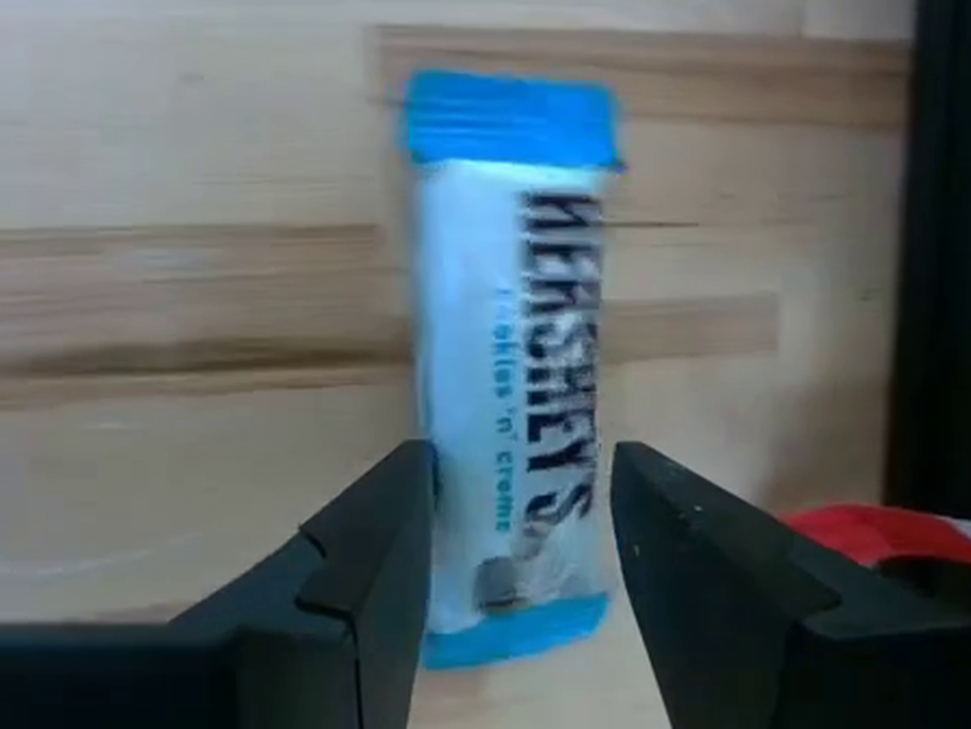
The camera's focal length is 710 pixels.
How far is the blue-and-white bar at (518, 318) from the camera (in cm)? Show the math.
Actual span ≈ 9.0 cm
Endpoints: (509, 76), (531, 655)
Span in pixels = √((531 - 509)² + (655 - 76)²) = 579 px
Distance = focal length × actual span / span in pixels = 710 × 9.0 / 579 = 11.0 cm
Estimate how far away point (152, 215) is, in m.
0.104
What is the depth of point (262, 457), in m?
0.113
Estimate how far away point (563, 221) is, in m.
0.104
